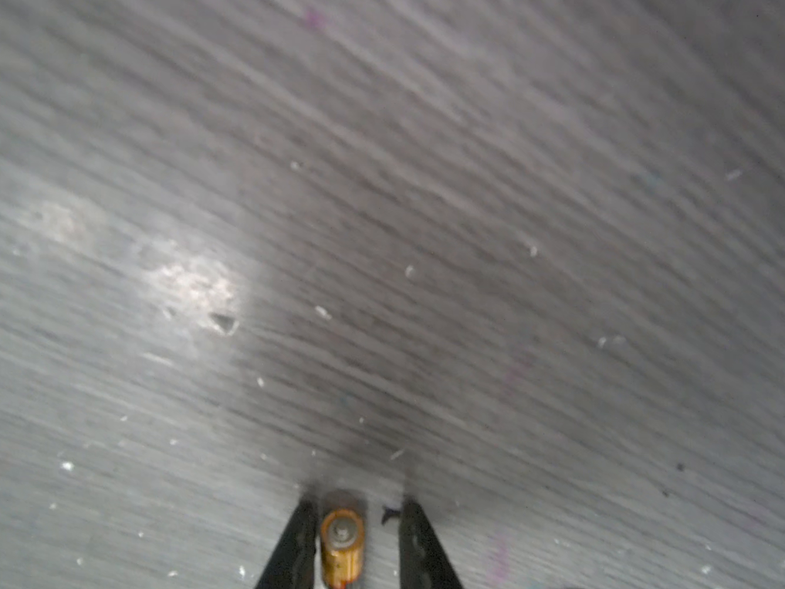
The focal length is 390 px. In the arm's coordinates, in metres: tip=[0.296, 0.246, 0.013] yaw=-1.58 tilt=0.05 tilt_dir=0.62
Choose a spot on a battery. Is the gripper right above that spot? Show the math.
Battery: at (341, 544)
Where the gripper would land: (356, 522)
Gap right in the image ≈ -0.004 m
Gap up in the image ≈ -0.002 m
Image right, in the arm's axes = (cos(yaw), sin(yaw)) = (cos(-1.58), sin(-1.58)) = (-0.009, -1.000)
Image up, in the arm's axes = (-sin(yaw), cos(yaw)) = (1.000, -0.009)
Move = gap right × image right + gap up × image up = -0.004 × (-0.009, -1.000) + (-0.002) × (1.000, -0.009) = (-0.002, 0.004) m
Target = tip + move = (0.296, 0.246) + (-0.002, 0.004) = (0.294, 0.250) m
Distance to move = √((-0.002)² + 0.004²) = 0.004 m
Lined up (within 0.02 m)? 0.004 < 0.02, so yes
